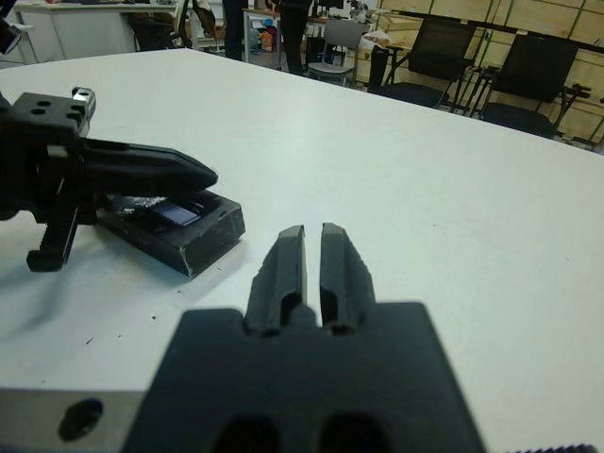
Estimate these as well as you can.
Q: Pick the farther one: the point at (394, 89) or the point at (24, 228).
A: the point at (394, 89)
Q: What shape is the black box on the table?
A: It is a flat rectangular box.
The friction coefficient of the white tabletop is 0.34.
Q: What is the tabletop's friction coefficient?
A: The tabletop's friction coefficient is 0.34.
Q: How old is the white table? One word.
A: Unknown
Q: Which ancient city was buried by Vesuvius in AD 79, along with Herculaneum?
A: Pompeii
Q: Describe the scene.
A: A robot gripper points out over a large white table, with another black gripper at a dark box on the left. Behind the table are black chairs, a grey chair and the legs of someone standing.
